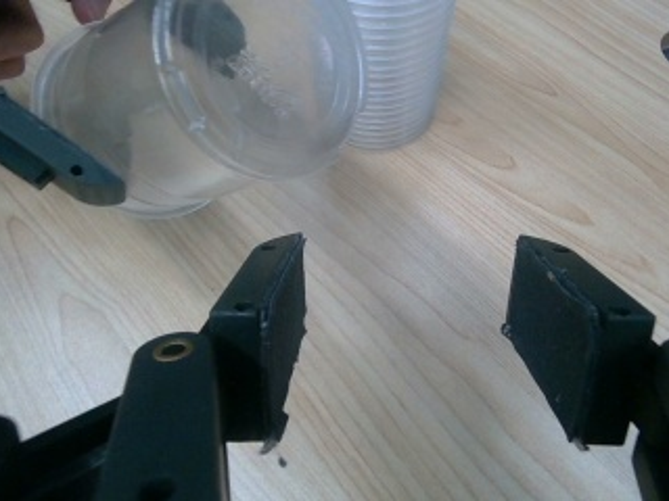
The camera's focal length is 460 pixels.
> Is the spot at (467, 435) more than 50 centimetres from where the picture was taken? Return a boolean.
False
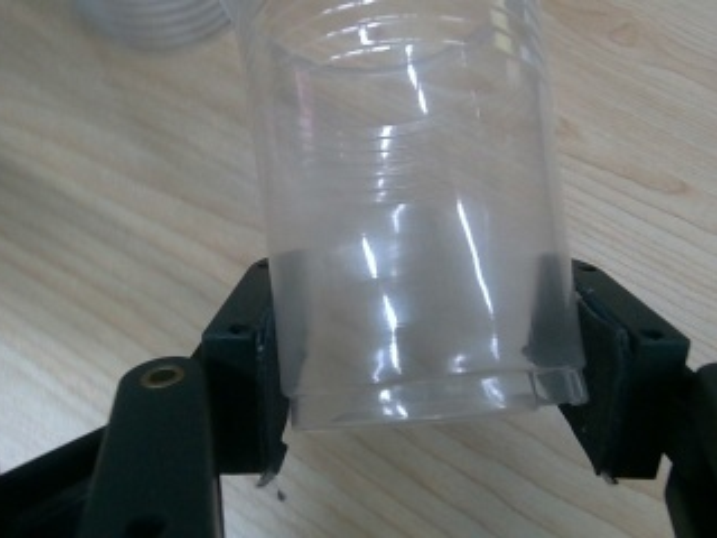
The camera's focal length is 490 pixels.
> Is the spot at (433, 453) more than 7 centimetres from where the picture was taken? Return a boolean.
True
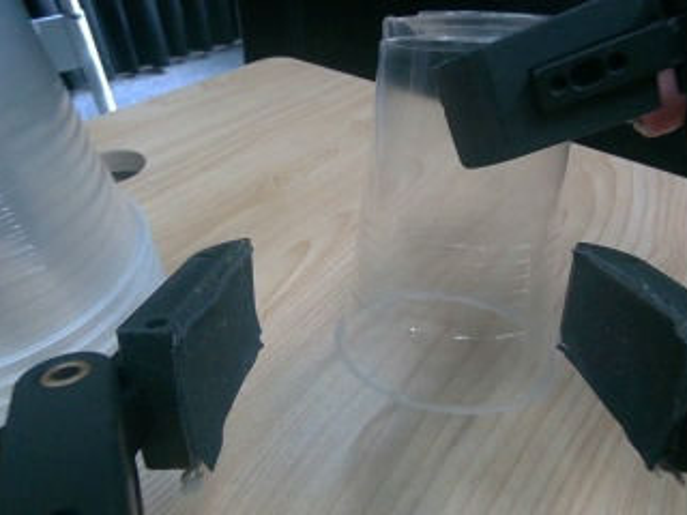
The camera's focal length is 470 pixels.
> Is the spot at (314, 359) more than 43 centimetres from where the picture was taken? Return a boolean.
False
